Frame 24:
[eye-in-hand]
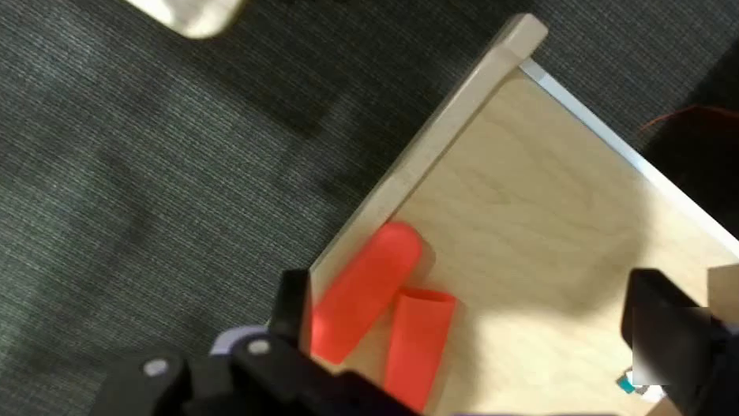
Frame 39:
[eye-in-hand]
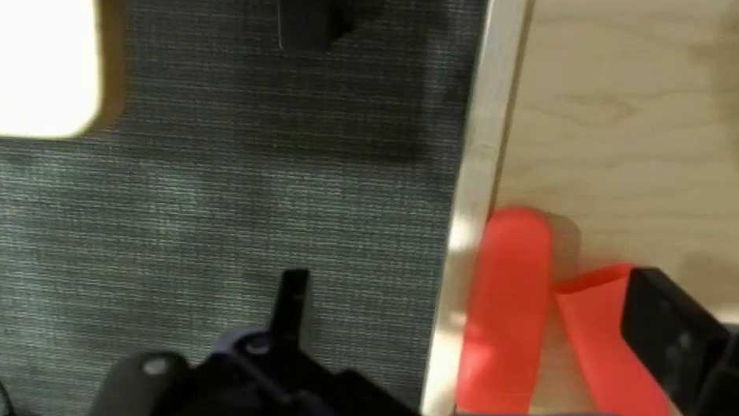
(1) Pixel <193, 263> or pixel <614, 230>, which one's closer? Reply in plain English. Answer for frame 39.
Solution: Pixel <614, 230> is in front.
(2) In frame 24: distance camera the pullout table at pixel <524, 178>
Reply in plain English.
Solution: Maybe 40.5 centimeters.
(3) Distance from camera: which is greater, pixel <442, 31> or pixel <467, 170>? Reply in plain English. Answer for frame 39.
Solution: Pixel <442, 31> is more distant.
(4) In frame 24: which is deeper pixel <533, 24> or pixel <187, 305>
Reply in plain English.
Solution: That's pixel <187, 305>.
